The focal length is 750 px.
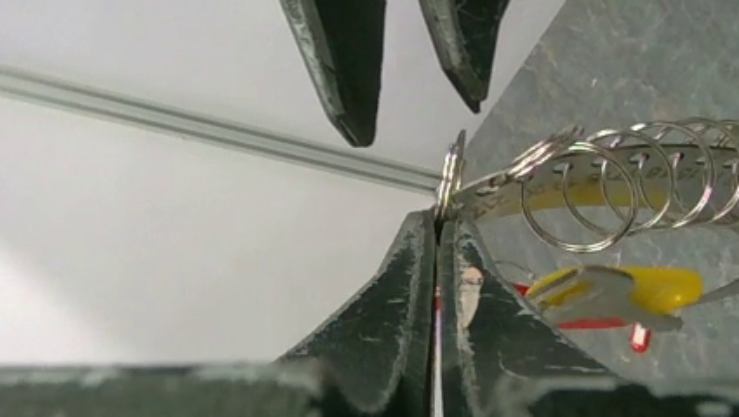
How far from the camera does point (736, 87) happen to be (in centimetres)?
58.5

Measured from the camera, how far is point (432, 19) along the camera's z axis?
16.2 centimetres

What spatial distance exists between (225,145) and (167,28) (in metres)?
0.19

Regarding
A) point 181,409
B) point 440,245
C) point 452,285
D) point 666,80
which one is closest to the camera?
point 181,409

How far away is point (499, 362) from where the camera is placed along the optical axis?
0.262 feet

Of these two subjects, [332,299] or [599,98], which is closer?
[599,98]

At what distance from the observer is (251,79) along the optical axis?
1021 mm

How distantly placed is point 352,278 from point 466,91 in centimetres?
87.5

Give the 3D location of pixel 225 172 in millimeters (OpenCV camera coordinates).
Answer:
(-195, -51, 1061)

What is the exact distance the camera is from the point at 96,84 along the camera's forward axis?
1.02 meters

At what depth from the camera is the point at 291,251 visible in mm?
1024

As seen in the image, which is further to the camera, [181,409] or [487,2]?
[487,2]

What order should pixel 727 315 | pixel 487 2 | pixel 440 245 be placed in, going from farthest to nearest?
1. pixel 727 315
2. pixel 487 2
3. pixel 440 245

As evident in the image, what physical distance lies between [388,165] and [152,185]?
1.132 ft

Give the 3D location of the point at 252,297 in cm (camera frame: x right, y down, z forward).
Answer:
(-14.0, 10.8, 95.9)

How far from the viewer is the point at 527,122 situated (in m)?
0.92

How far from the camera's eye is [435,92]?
1052 mm

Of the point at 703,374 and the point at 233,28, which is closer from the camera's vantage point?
the point at 703,374

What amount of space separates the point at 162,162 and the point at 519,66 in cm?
49.6

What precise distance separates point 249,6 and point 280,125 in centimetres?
21.1

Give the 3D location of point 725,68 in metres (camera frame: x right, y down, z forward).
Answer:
(0.303, -0.118, 0.601)

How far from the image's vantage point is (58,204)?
3.087 ft

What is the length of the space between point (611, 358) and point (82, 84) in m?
0.75
